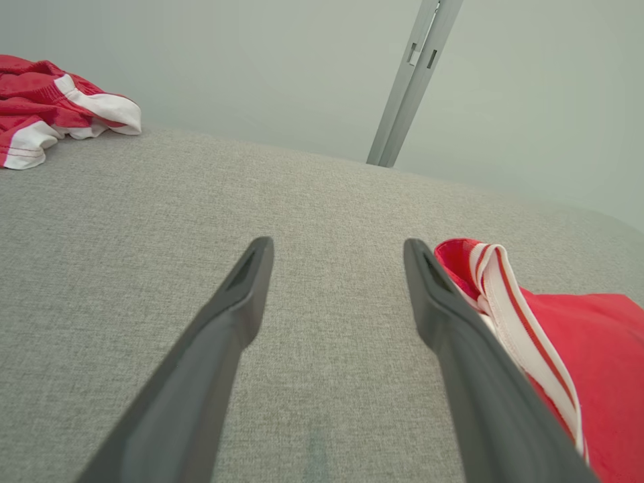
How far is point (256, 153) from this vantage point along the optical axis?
376mm

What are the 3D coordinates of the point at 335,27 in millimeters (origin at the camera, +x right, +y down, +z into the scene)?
(25, -390, 578)

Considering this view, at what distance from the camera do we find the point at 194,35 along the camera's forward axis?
1.843ft

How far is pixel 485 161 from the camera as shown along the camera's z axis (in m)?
0.791

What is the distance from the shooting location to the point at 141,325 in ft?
0.578

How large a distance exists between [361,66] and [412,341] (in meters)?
0.579

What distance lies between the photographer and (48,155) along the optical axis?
27.1cm

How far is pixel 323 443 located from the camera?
0.516 ft

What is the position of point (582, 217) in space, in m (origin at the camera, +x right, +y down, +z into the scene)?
(0.409, -0.038, 0.501)

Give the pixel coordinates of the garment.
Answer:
[600, 376]

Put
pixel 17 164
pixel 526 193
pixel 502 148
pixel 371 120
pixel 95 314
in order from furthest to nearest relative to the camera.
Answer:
pixel 526 193, pixel 502 148, pixel 371 120, pixel 17 164, pixel 95 314

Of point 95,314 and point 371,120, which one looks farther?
point 371,120

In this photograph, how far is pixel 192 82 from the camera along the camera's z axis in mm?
609

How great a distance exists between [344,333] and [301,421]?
0.058 m

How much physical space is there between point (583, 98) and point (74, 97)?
94.7 centimetres

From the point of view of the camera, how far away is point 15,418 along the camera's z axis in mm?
133

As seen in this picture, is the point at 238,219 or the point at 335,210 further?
the point at 335,210

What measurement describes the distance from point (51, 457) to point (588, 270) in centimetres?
45.5
